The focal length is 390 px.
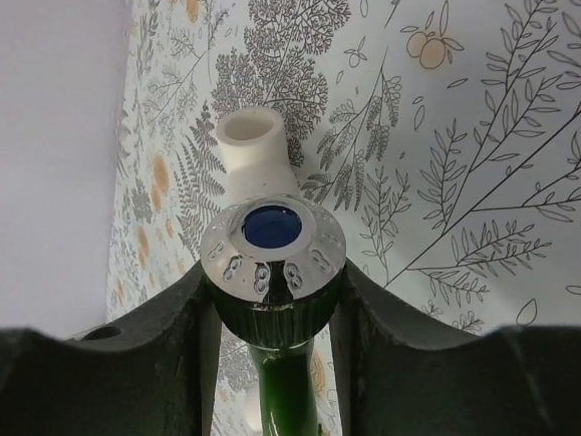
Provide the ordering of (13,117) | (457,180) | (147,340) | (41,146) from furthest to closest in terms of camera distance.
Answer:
1. (41,146)
2. (13,117)
3. (457,180)
4. (147,340)

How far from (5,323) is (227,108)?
2.580ft

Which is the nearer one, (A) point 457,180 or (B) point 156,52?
(A) point 457,180

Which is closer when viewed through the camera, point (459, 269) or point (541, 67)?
point (541, 67)

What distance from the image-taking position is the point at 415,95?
0.474ft

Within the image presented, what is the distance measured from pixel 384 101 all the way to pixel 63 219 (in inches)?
22.69

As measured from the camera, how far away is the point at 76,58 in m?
0.383

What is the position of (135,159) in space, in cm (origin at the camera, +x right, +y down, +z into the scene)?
(-18.0, -6.8, 45.2)

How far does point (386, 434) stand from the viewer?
0.244 feet

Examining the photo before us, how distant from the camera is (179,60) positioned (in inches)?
11.84

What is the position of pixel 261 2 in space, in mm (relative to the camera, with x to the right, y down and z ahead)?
(-15, -114, 205)

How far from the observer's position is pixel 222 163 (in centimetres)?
27.9

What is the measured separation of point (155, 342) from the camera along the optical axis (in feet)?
0.221

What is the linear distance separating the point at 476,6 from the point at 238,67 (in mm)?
148

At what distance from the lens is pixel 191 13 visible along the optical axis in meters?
0.269

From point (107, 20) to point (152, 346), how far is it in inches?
15.69

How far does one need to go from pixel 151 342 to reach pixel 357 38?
0.142 meters

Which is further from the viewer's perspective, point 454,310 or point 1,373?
point 454,310

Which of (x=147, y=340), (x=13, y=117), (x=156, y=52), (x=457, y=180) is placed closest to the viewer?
(x=147, y=340)

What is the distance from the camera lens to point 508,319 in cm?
13.6

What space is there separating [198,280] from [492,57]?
11.1 centimetres

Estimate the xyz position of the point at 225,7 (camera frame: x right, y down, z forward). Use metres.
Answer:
(-0.039, -0.127, 0.233)

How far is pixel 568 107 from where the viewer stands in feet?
0.355
